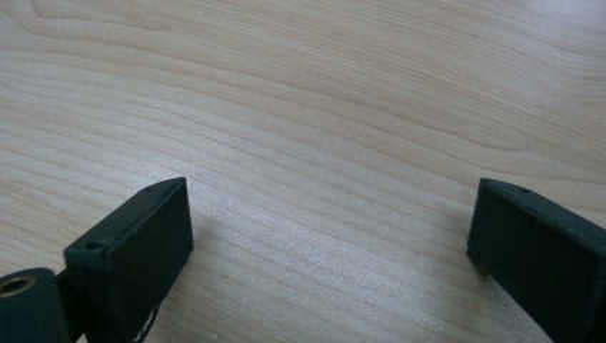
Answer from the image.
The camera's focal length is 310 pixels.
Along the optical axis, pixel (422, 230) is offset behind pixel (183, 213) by 0.021 m.
